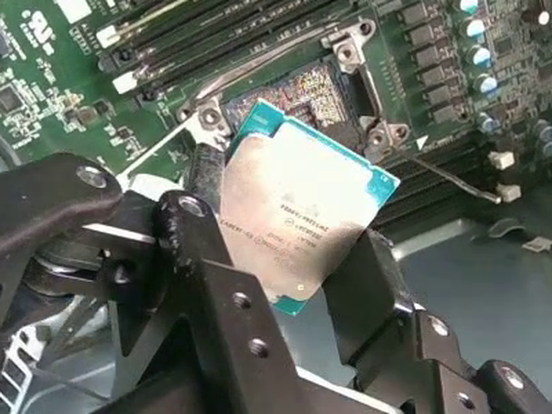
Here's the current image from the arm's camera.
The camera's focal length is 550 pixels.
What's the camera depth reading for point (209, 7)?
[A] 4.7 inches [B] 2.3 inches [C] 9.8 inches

[C] 9.8 inches

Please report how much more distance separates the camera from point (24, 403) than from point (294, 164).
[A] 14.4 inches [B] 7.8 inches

[B] 7.8 inches

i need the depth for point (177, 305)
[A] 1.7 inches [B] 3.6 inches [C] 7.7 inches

[B] 3.6 inches

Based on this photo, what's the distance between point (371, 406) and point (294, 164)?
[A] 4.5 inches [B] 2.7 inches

[B] 2.7 inches

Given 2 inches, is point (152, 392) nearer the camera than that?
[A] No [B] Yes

[A] No

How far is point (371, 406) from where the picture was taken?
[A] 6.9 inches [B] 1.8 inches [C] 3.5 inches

[C] 3.5 inches

